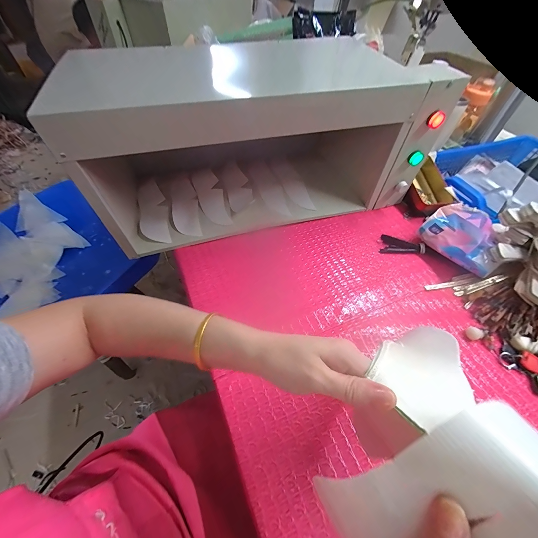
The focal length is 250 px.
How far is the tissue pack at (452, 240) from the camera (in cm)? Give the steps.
Edges: (424, 221), (497, 265)
True span ≈ 17.4 cm
Span in pixels = √((497 − 424)² + (265 − 221)²) = 85 px
Distance = focal length × true span / span in pixels = 250 × 17.4 / 85 = 51.2 cm
